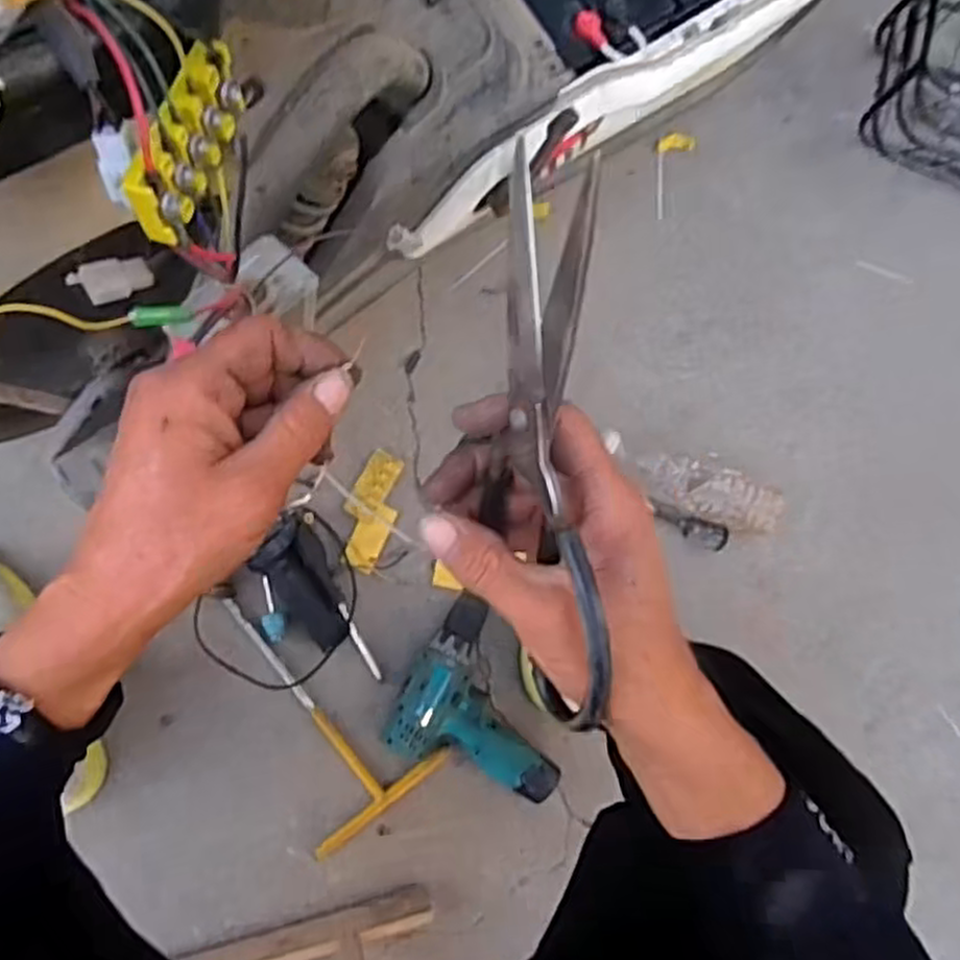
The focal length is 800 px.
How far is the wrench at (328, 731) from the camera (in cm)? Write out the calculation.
Edge pixels: (226, 585), (330, 857)
Actual span across the line of sight ≈ 31.4 cm
Span in pixels = sqrt((330 - 226)^2 + (857 - 585)^2) = 291 px
Depth = focal length * actual span / span in pixels = 800 * 31.4 / 291 = 86.3 cm
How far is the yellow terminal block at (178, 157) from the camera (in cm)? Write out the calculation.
Edge pixels: (227, 49), (143, 231)
Actual span across the line of sight ≈ 8.5 cm
Span in pixels = sqrt((227 - 143)^2 + (231 - 49)^2) = 200 px
Depth = focal length * actual span / span in pixels = 800 * 8.5 / 200 = 34.0 cm
